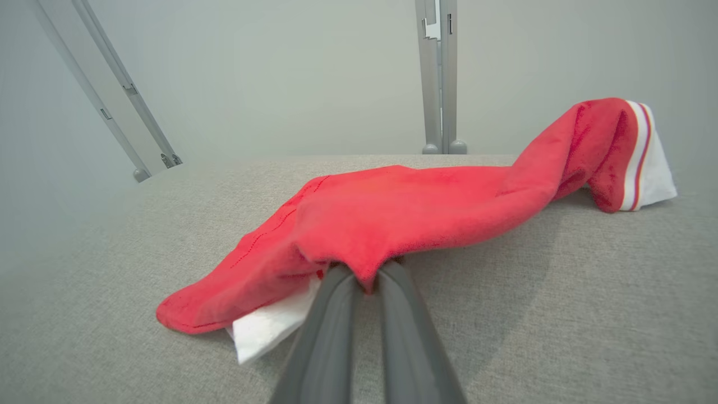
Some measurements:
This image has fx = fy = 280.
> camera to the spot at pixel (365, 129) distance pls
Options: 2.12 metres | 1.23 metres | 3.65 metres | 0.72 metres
0.72 metres
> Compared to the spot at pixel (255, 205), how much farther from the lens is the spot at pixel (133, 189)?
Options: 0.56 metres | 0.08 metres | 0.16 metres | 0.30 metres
0.16 metres
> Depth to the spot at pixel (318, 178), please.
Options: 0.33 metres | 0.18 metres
0.33 metres
